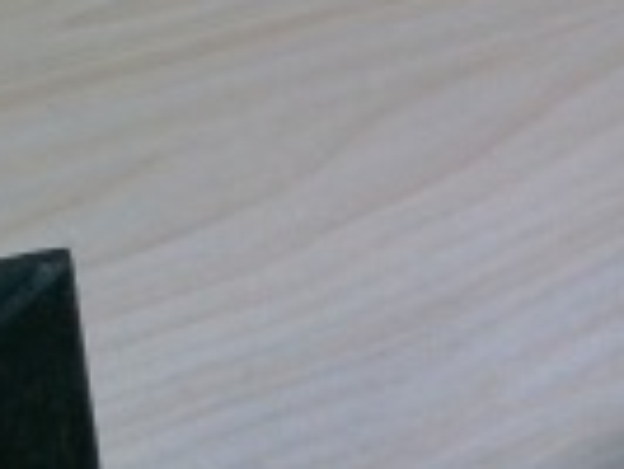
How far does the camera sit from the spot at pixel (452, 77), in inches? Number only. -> 9.7
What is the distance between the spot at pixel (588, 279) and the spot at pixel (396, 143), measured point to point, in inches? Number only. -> 2.2
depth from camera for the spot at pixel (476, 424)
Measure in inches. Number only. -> 7.7
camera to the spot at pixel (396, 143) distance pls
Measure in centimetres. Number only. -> 23.6
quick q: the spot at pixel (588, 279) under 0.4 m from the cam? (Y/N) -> Y
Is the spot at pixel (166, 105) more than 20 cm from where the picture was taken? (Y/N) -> Y
